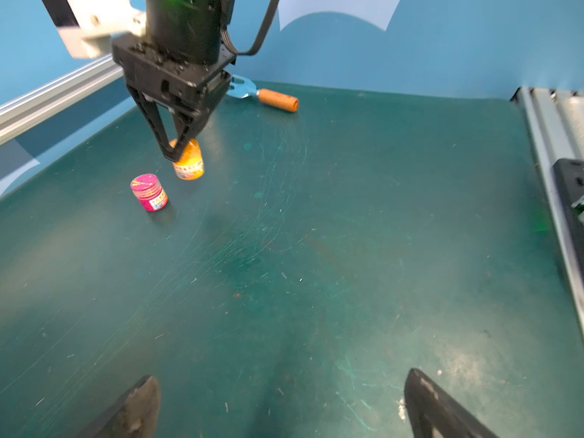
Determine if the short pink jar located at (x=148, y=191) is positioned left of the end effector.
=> yes
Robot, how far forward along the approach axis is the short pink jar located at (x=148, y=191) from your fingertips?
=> Around 9.1 inches forward.
